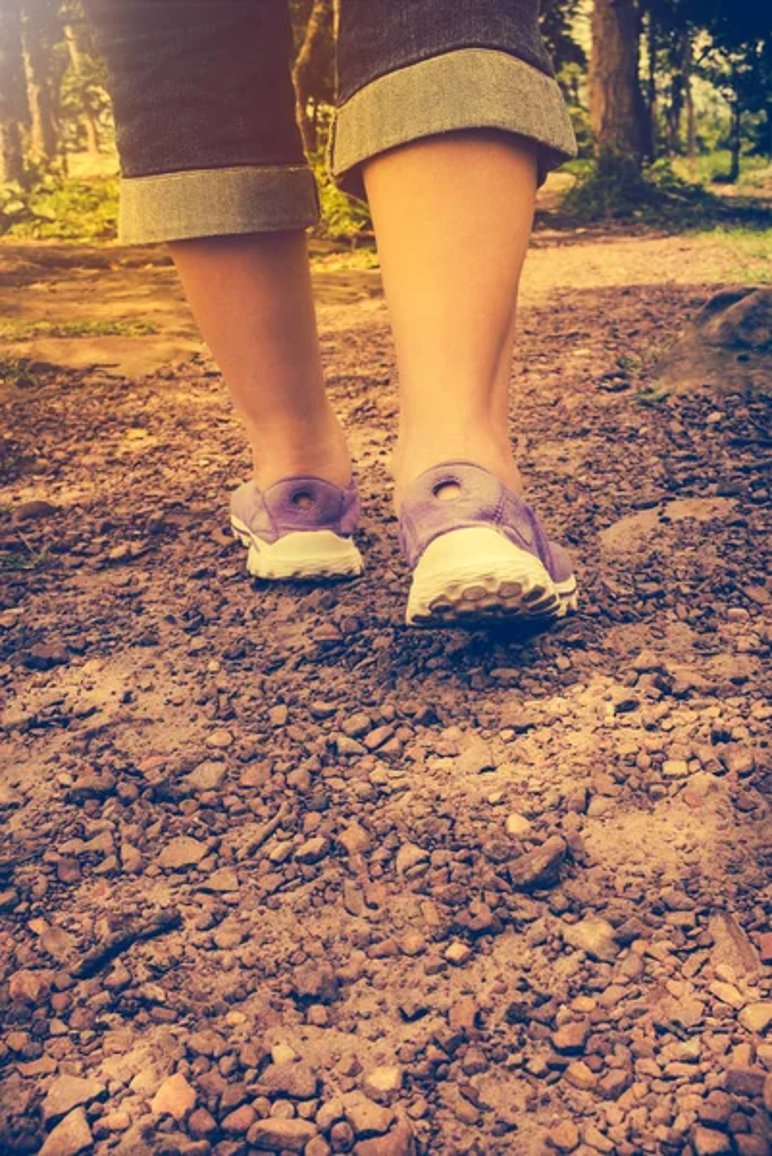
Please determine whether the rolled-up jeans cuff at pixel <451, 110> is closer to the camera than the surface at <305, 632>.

Yes

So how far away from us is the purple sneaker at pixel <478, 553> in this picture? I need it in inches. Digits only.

46.2

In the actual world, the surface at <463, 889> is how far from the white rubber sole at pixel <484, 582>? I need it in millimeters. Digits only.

200

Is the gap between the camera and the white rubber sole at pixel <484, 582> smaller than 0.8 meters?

No

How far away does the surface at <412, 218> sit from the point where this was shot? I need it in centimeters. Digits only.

119.1

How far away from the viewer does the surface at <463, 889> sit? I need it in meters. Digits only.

1.090

